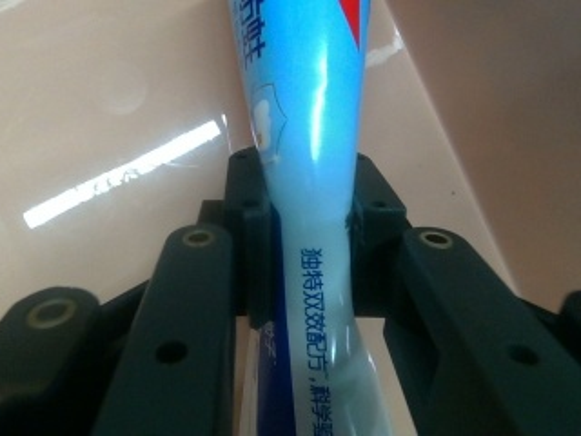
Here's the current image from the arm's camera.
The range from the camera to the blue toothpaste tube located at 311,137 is 0.09 metres.
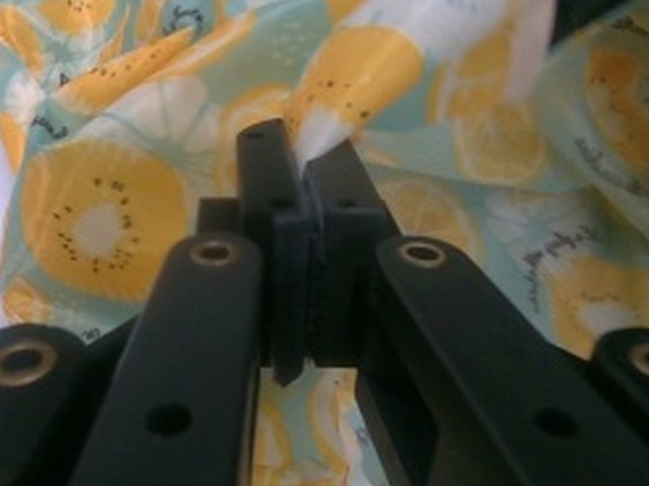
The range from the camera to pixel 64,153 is 0.11 metres.
